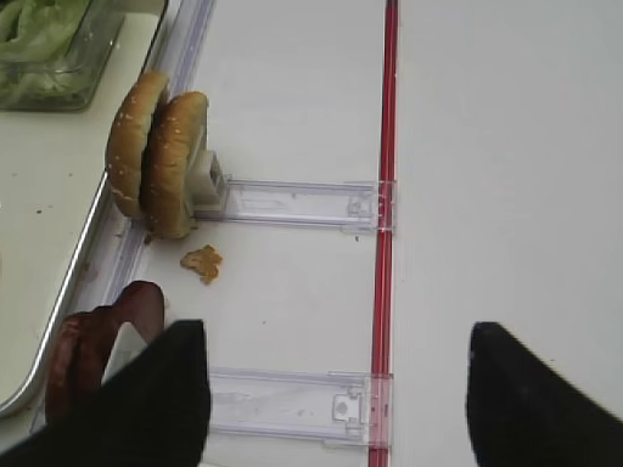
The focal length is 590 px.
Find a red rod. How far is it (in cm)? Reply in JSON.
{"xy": [382, 221], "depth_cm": 39.6}
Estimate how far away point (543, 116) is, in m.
0.448
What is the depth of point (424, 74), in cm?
47.4
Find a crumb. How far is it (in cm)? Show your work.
Pixel: (201, 263)
Edge pixels: (191, 251), (219, 273)
Size in pixels = √((219 - 191)² + (273 - 251)²) = 36 px
Actual size ≈ 2.4 cm
Distance from the camera = focal length × actual size / size in pixels = 590 × 2.4 / 36 = 39.3 cm
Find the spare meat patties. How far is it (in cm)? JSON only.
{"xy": [100, 343], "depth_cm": 29.2}
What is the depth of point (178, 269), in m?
0.376
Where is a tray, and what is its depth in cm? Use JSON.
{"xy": [63, 283], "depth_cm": 35.2}
